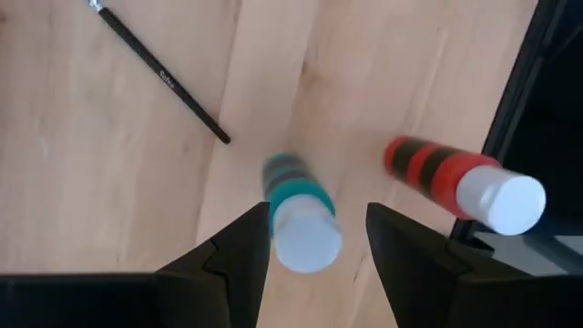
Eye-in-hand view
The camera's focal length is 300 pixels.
Input: If the red bottle @ 455,178 were nudged slightly rightward in the image, would it get farther sideways from the teal bottle @ 296,214?
[A] yes
[B] no
Output: [A]
Input: If columns are counted from the image's left edge, is the red bottle @ 455,178's column number minus the teal bottle @ 296,214's negative or positive?
[A] negative
[B] positive
Output: [B]
